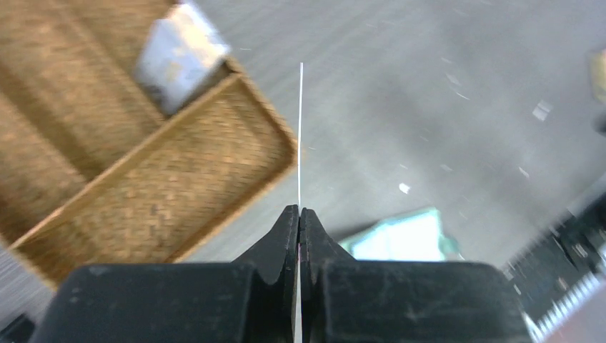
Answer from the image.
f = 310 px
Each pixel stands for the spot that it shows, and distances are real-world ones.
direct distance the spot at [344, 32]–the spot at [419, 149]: 0.174 metres
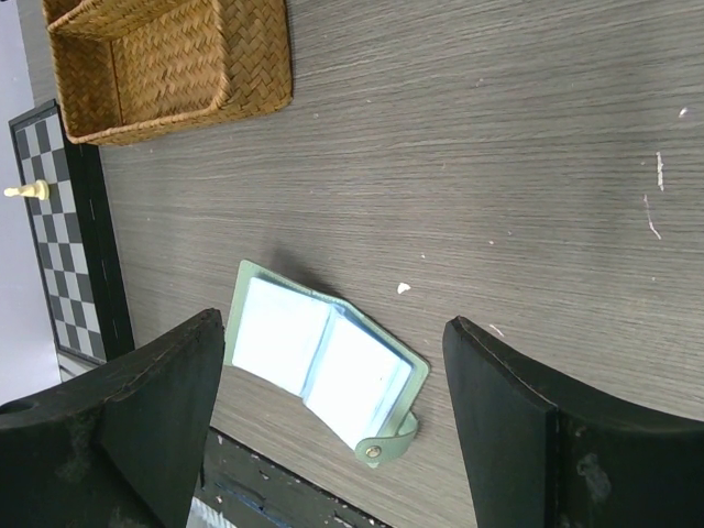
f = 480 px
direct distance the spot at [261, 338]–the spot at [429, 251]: 0.155 metres
